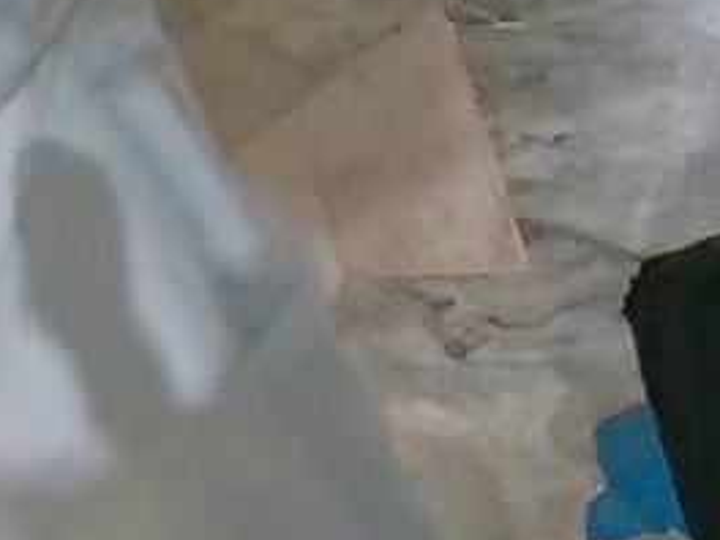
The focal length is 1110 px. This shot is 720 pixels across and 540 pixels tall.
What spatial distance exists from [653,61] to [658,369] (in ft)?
4.177

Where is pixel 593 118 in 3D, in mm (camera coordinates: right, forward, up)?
(246, 1234, 163)

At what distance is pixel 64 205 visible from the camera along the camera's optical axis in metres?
0.172

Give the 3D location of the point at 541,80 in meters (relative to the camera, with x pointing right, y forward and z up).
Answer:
(0.192, 1.232, 0.205)

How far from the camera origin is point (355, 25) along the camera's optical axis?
1.166 m

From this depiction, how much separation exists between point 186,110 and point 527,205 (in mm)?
989

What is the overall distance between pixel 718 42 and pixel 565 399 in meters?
0.557

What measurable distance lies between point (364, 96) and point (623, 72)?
0.333 metres

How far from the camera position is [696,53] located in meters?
1.349

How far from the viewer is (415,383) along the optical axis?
1001 mm

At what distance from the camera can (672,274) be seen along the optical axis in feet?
0.340

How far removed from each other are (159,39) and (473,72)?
1.057m

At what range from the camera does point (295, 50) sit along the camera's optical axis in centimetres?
112.0

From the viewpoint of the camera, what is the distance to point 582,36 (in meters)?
1.289

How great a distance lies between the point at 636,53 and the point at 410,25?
0.283m

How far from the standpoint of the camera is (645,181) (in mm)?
1219

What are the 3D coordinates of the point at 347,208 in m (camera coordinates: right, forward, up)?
(-0.014, 1.056, 0.058)

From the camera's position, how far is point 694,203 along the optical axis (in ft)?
4.036
